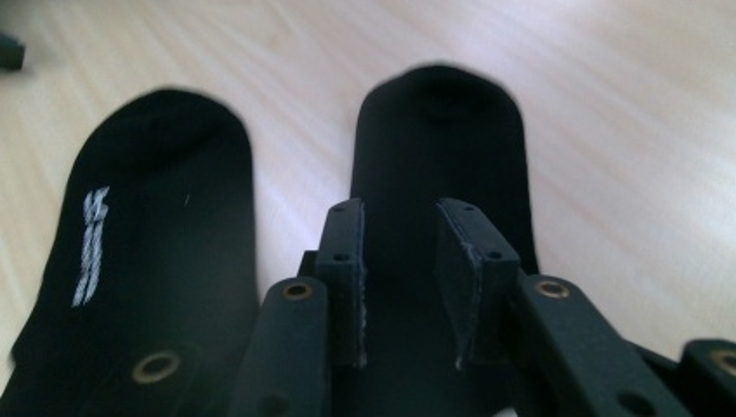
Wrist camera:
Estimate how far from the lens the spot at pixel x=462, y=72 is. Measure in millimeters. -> It's 204 millimeters away.
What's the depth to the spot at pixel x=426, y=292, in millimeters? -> The camera is 132 millimeters from the spot at pixel x=426, y=292.
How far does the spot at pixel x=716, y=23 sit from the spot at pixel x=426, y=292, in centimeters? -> About 26.3 centimeters, straight-line.
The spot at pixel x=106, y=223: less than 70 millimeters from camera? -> No
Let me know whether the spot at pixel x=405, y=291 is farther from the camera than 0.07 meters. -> Yes
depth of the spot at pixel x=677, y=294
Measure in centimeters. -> Somewhere near 14.6 centimeters.
